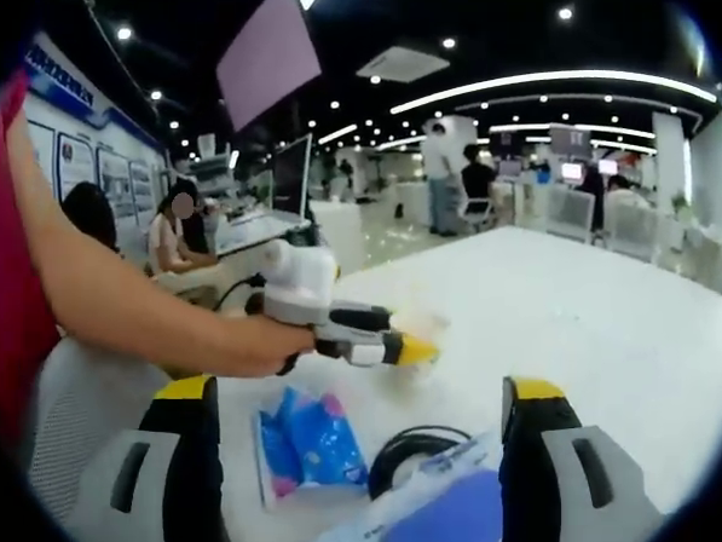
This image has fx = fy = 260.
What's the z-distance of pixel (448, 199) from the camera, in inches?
133.1
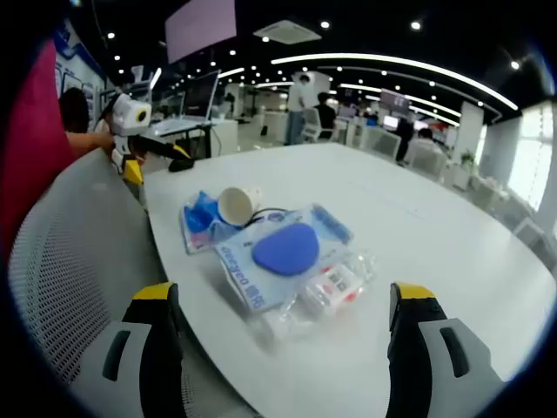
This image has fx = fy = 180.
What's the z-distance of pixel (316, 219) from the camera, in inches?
12.9
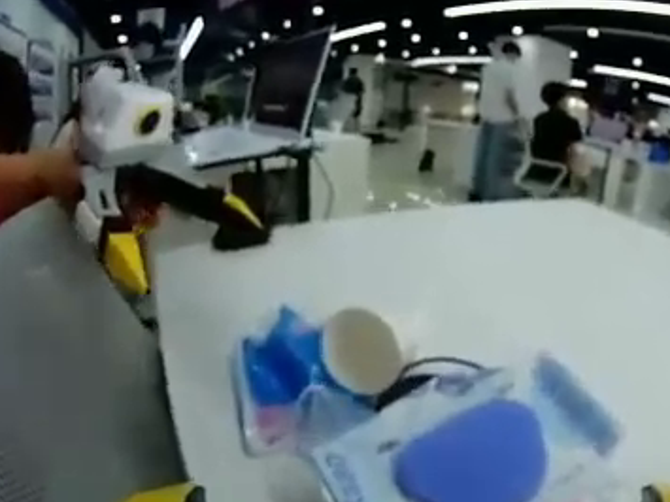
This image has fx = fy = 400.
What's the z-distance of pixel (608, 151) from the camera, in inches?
117.8
